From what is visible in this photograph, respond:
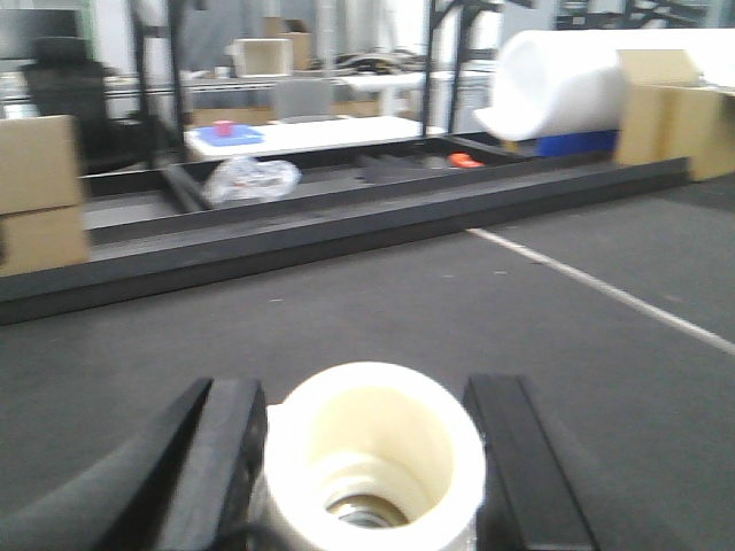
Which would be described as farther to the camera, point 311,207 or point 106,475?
point 311,207

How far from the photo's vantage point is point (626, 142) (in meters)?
1.661

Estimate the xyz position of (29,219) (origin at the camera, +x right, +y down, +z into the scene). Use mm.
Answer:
(-455, -43, 800)

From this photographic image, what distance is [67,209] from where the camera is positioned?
2.690 feet

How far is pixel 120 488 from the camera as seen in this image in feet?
0.266

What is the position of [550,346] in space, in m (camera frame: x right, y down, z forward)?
(0.270, 0.131, 0.782)

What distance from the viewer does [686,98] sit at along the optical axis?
1514 millimetres

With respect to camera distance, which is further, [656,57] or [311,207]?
[656,57]

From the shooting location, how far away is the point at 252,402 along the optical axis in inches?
4.31

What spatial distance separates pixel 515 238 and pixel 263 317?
0.571 metres

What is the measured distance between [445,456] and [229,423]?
42mm

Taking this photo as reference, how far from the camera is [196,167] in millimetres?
1529

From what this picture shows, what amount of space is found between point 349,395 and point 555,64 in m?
1.742

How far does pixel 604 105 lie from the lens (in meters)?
1.761

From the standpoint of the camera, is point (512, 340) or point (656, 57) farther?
point (656, 57)

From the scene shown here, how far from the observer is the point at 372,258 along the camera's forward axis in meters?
1.046

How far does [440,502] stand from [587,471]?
35 mm

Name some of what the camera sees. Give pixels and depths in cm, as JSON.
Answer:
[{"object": "white-capped silver valve", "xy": [370, 431], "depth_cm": 15.3}]
